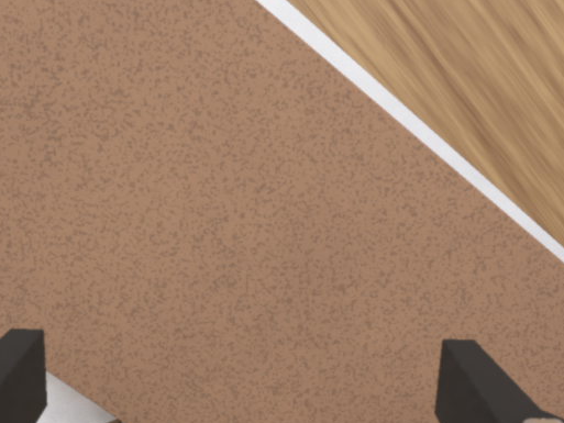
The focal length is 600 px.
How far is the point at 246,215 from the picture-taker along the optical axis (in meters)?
0.199

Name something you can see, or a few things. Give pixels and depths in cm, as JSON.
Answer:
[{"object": "box", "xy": [214, 221], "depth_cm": 19.9}]

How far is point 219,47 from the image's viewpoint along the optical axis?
0.184 m

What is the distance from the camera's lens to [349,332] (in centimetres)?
21.2

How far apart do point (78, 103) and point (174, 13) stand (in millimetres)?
41

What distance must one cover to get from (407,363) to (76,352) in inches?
4.58

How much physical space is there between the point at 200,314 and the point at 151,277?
0.070 ft

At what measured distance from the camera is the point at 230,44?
18.4cm

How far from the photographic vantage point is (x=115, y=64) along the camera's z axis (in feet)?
0.604

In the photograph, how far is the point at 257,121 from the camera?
0.191m

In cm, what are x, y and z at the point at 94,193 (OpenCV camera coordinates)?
(-6.1, -0.6, 19.5)

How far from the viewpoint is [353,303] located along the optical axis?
209 millimetres

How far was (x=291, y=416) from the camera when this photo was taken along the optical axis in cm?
22.0

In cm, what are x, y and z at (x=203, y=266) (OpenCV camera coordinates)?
(-2.6, 1.9, 20.3)
